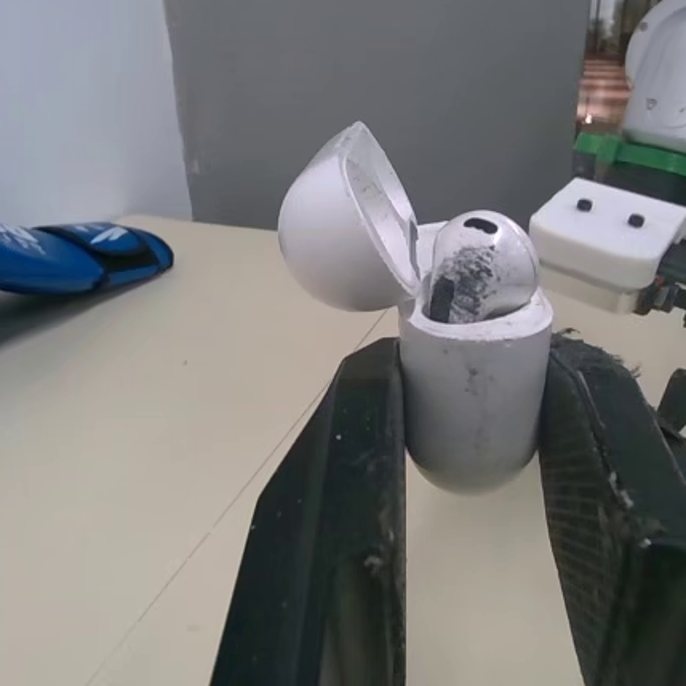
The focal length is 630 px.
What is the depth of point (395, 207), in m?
0.09
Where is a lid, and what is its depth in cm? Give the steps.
Location: (347, 226)
Edges: (312, 160), (385, 308)
Apparent size = sqrt((385 - 312)**2 + (308 - 160)**2) = 165 px
True size ~ 2.1 cm
Distance = focal length * true size / apparent size = 630 * 2.1 / 165 = 8.0 cm
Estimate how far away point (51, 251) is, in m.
0.47
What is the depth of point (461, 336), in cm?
7.5
